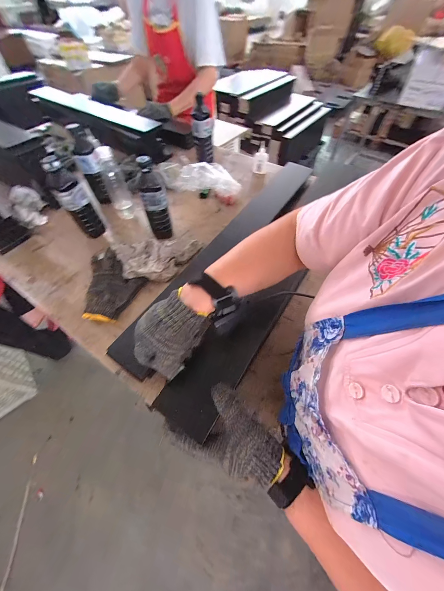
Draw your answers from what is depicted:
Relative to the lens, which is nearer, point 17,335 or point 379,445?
point 379,445

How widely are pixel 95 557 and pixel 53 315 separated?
3.368 feet

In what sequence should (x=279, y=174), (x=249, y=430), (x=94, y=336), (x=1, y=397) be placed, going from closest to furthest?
(x=249, y=430) < (x=94, y=336) < (x=279, y=174) < (x=1, y=397)

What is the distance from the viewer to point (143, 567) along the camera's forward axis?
0.841 meters

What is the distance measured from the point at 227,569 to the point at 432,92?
2727mm

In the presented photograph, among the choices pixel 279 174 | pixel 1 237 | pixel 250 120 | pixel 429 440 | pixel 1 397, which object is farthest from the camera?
pixel 250 120

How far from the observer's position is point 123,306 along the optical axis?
50.1 centimetres

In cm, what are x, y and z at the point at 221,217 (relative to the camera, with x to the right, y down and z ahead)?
(-0.2, -24.6, 69.3)

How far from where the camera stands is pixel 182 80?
1.098m

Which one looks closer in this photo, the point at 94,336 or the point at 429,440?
the point at 429,440

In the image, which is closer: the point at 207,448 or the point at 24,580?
the point at 207,448

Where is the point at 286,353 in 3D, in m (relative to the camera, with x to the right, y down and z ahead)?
(0.136, 0.121, 0.460)

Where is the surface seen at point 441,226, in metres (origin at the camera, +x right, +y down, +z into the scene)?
(0.150, -0.047, 0.151)

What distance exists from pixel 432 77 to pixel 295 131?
0.831 meters

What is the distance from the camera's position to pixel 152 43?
3.263 ft

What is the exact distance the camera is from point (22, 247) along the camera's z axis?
0.634m

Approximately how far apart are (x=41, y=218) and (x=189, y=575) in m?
1.285

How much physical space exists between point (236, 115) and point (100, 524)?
9.133 ft

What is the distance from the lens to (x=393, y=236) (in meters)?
0.188

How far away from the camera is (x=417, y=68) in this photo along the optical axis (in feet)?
4.588

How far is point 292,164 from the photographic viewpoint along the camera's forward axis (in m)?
0.745

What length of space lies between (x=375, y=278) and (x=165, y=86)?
1563 millimetres

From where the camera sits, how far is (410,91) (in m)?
1.458
